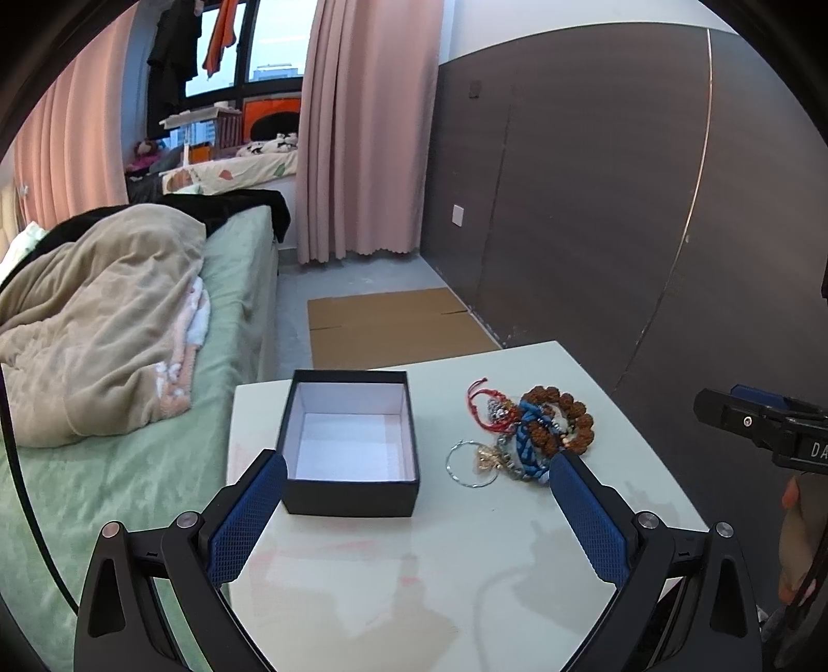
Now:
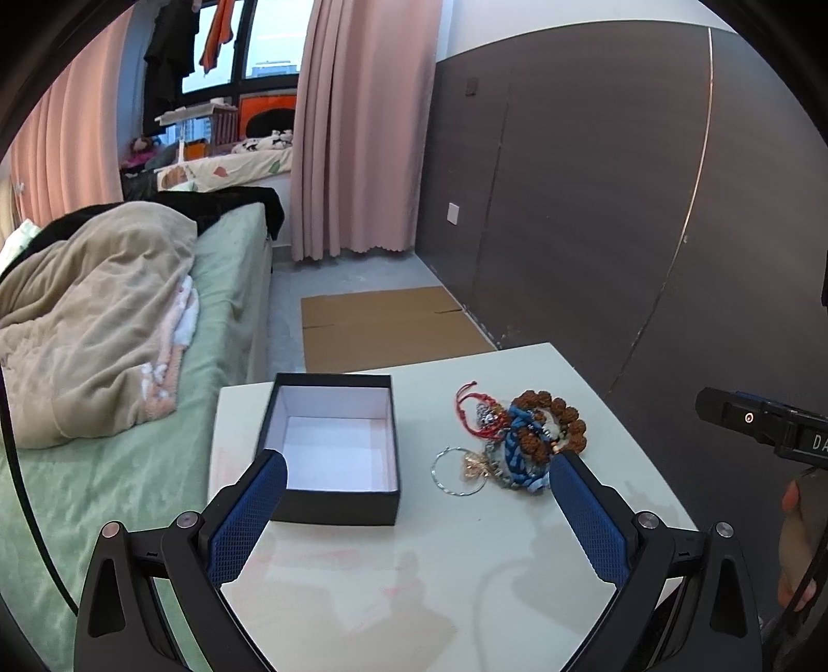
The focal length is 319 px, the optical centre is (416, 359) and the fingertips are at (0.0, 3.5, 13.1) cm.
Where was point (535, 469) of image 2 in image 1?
[545, 461]
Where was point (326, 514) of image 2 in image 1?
[346, 505]
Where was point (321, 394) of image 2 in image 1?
[338, 390]
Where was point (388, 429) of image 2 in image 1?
[404, 423]
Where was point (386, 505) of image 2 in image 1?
[406, 494]
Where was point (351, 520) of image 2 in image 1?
[370, 511]
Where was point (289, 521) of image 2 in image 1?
[306, 514]
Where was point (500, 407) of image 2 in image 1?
[510, 402]
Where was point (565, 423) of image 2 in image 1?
[573, 417]
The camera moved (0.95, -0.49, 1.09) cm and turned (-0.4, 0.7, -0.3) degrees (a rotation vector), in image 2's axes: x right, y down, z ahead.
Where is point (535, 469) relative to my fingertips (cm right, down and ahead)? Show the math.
In image 1: (545, 461)
Lens distortion: small
Corrected for the turn = (545, 461) rotated by (0.4, -0.7, 0.3) degrees = (540, 459)
Shift in y = 459 - 469 = -10 px
Pixels from centre = 459 - 359 = 100 px
Depth = (focal length × move down - pixels from centre × move ahead) / shift = (319 × (-0.49) - 100 × 1.09) / (-10) = (-156.31 - 109) / (-10) = -265.31 / (-10) = 26.5 cm
Right of the camera ≈ 10.8 cm
Down from the camera ≈ 10.0 cm
From the fingertips = (right, down, depth) - fingertips = (10.8, 10.0, 26.5) - (0.0, 3.5, 13.1) = (10.8, 6.5, 13.4) cm
Would closing now pinch that exact spot? no
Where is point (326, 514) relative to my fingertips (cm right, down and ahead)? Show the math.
In image 1: (346, 505)
Lens distortion: too large to triangulate
Estimated depth ≈ 20.4 cm
Right of the camera ≈ -6.5 cm
Down from the camera ≈ 11.2 cm
From the fingertips = (right, down, depth) - fingertips = (-6.5, 11.2, 20.4) - (0.0, 3.5, 13.1) = (-6.5, 7.7, 7.3) cm
Would closing now pinch that exact spot? no
